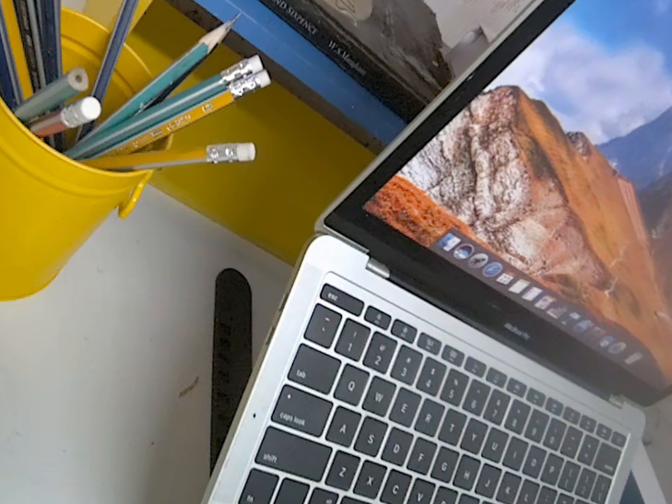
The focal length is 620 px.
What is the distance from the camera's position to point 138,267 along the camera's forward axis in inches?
15.25

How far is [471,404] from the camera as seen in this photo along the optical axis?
1.161ft

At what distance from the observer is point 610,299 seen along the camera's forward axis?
367mm

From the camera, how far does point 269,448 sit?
0.915 ft

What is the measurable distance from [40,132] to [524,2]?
54.1cm

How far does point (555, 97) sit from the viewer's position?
26.2 cm

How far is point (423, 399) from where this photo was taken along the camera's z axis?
13.05 inches

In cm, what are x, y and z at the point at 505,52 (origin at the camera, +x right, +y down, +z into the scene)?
(6.0, -7.0, 24.2)

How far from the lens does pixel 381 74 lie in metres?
0.402

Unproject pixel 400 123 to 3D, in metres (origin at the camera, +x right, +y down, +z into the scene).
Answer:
(0.039, -0.081, 0.427)

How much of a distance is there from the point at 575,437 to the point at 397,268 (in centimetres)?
18.3

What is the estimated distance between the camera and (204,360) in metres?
0.392

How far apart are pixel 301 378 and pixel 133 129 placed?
13.5 centimetres

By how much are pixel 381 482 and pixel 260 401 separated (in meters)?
0.087

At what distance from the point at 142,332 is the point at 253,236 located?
0.454 feet

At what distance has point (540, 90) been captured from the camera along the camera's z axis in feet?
0.847

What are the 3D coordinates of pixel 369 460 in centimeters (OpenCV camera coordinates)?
(1.3, 9.5, 31.5)
